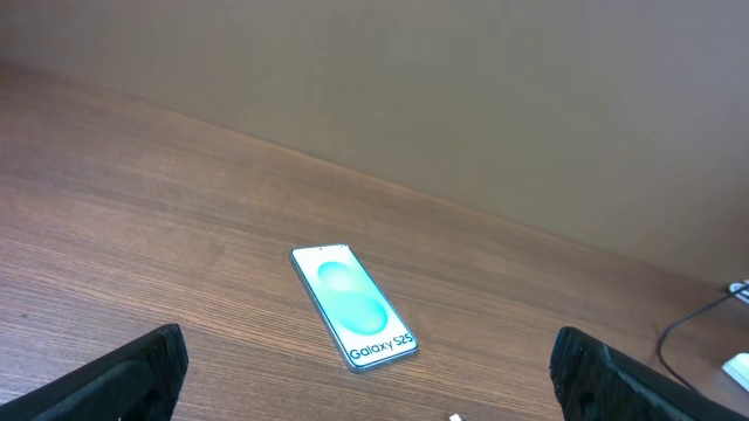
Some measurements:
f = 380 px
Q1. Is the fingertip distance to the phone at 372,337 shorter than 120 mm? Answer yes or no.
A1. no

